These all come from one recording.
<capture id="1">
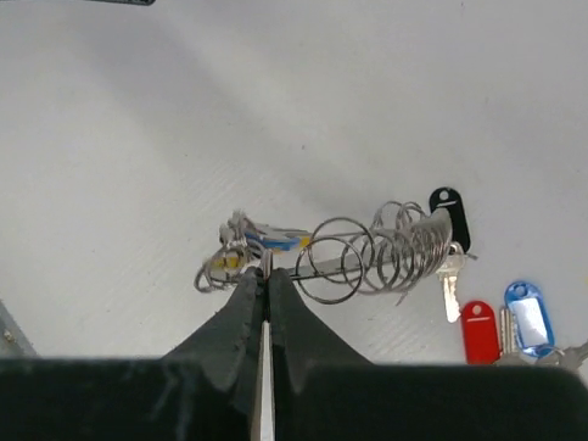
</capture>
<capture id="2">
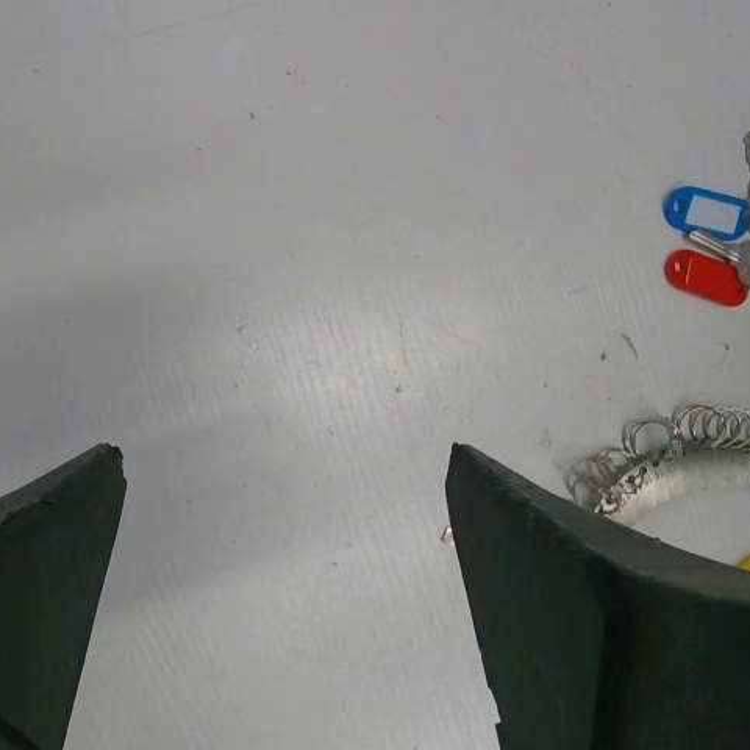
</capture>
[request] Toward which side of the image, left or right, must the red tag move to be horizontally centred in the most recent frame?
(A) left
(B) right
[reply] A
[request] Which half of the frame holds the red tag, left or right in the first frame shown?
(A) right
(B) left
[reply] A
